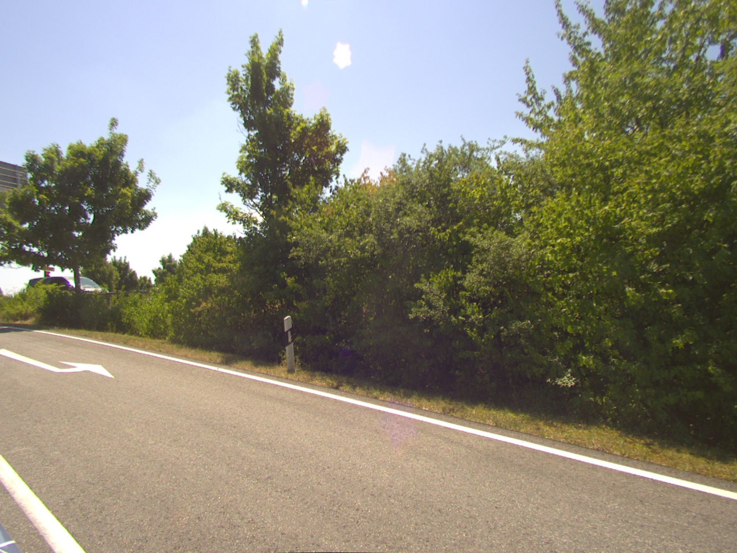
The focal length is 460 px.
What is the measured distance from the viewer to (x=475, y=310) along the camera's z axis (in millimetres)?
6527

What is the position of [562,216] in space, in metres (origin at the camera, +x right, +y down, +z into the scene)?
(2.59, -0.78, 6.38)

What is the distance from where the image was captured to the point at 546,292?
675 centimetres

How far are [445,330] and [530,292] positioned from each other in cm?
141

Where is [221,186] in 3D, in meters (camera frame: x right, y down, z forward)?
(-4.12, -2.45, 12.58)

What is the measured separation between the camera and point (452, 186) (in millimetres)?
7987

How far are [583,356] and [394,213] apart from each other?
3.72 metres

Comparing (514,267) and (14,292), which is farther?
(14,292)

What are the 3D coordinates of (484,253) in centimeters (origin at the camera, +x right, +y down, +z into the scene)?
(181, -35, 736)

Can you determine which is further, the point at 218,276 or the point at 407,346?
the point at 218,276

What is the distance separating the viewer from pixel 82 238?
17.7m

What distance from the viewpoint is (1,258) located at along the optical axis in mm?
16505

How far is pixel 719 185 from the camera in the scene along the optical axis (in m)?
4.84

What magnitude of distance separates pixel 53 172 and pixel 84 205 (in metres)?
1.57

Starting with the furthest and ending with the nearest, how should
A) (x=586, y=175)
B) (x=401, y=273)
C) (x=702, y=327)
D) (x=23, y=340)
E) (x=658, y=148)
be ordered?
1. (x=23, y=340)
2. (x=401, y=273)
3. (x=586, y=175)
4. (x=658, y=148)
5. (x=702, y=327)

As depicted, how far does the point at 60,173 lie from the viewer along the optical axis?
16425 mm

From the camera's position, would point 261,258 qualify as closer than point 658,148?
No

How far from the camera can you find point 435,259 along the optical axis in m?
7.64

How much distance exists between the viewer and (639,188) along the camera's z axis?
20.6 ft

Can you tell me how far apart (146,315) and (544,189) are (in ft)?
40.6

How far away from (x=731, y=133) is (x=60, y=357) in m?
11.0

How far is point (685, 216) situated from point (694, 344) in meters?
1.50

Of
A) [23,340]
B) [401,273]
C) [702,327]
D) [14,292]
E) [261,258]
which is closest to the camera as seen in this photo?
[702,327]
